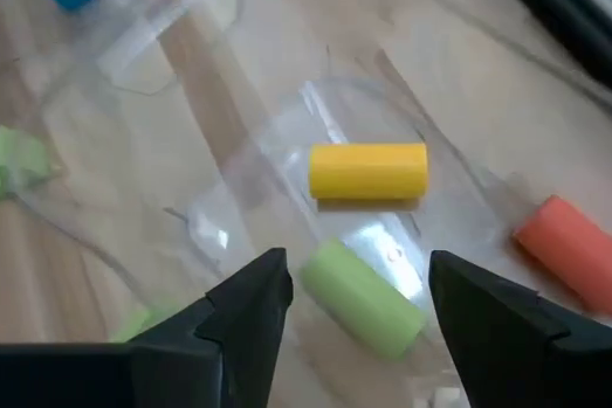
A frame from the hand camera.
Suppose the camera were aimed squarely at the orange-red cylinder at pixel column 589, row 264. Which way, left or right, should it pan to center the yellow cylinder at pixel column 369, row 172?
left

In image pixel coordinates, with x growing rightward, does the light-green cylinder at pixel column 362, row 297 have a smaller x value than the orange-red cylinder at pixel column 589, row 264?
yes

